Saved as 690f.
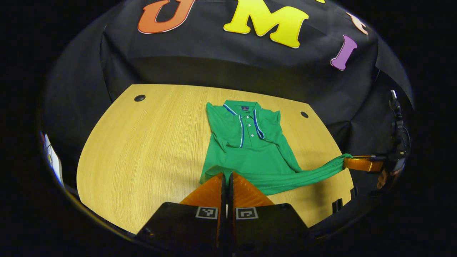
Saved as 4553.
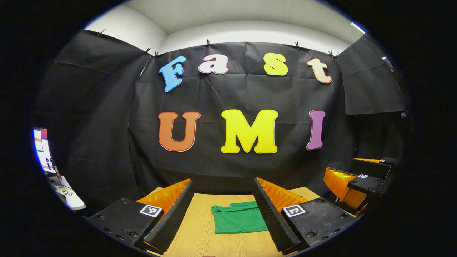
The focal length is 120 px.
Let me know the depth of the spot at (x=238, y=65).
about 0.669 m
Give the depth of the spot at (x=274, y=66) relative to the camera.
about 0.652 m
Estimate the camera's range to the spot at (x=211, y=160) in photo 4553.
about 0.662 m
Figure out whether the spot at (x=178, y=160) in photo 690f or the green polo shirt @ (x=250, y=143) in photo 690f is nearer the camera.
the spot at (x=178, y=160) in photo 690f
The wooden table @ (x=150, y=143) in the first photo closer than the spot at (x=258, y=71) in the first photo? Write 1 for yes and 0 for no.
1
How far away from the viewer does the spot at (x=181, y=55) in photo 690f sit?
about 0.360 m
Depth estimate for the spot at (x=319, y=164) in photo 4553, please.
about 0.584 m
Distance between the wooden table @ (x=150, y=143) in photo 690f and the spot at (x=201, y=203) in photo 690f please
about 0.288 m
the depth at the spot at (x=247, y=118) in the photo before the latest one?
about 0.407 m
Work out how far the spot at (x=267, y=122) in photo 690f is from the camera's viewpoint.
about 0.413 m
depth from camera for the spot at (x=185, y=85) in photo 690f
about 0.491 m
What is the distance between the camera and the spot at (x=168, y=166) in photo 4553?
about 0.658 m
